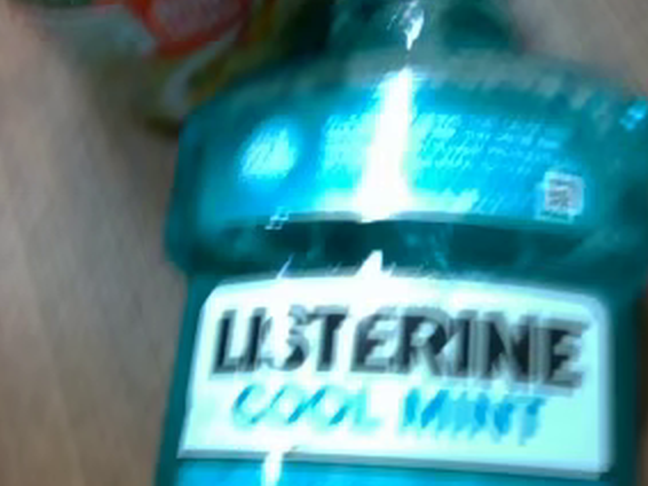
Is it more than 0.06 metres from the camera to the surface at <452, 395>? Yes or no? Yes.
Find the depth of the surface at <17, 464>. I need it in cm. Around 14.3 centimetres.
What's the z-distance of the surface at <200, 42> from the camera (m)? Around 0.129 metres.
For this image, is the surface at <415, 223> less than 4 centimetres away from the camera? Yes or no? No.
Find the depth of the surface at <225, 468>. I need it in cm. Around 9.7 centimetres.
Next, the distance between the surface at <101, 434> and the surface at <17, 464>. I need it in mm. Around 17 millimetres.
